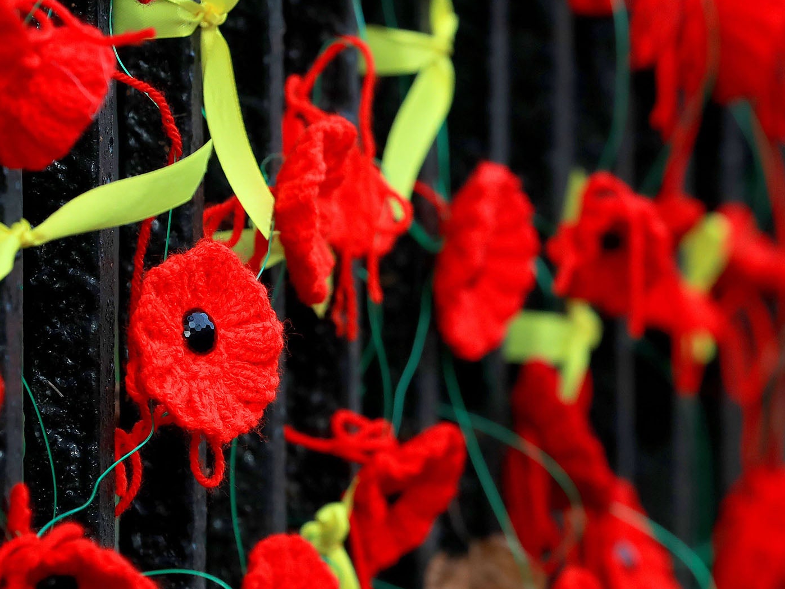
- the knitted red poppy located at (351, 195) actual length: 13 cm
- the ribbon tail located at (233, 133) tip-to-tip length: 9 cm
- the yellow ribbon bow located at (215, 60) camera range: 74 cm
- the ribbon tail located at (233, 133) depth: 74 cm
